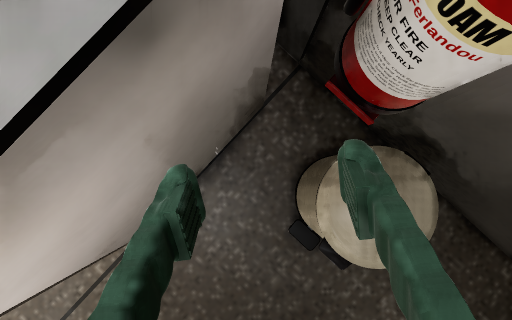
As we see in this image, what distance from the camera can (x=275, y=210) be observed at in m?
1.067

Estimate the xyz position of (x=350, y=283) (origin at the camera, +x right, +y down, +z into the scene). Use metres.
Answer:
(0.285, 0.373, 1.061)

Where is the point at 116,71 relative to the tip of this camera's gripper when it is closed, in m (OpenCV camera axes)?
(-0.102, -0.072, 0.064)

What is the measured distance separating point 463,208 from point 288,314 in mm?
604

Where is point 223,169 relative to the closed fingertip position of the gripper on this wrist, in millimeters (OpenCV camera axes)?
(-105, 17, 893)

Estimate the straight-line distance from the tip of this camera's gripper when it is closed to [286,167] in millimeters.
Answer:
901

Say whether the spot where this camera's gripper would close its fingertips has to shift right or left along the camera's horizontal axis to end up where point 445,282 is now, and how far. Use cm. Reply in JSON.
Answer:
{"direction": "right", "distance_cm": 4.1}

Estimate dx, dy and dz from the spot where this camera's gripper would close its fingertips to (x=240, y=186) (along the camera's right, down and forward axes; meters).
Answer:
(-0.053, 0.069, 0.892)

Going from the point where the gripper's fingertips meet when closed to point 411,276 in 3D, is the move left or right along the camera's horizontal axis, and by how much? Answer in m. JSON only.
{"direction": "right", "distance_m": 0.035}

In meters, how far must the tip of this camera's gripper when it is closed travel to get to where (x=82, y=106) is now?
0.147

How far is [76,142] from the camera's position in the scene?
0.271 metres

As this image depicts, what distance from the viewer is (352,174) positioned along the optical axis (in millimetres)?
144

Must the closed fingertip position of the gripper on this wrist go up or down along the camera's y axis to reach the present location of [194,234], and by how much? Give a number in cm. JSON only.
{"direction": "down", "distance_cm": 2.2}

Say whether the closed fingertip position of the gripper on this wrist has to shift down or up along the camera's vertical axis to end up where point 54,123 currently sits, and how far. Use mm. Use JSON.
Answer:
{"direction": "up", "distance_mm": 35}

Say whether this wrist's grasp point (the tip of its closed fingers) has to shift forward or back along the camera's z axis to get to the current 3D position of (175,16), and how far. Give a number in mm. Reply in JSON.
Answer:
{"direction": "forward", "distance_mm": 73}

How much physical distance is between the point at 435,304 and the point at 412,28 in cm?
27.9

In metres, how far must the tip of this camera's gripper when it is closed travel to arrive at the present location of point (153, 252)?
0.070

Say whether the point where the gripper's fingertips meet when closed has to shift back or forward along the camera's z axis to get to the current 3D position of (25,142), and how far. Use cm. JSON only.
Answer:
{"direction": "forward", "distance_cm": 4.0}

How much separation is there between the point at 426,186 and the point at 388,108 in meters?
0.291

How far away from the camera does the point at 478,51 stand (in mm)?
273
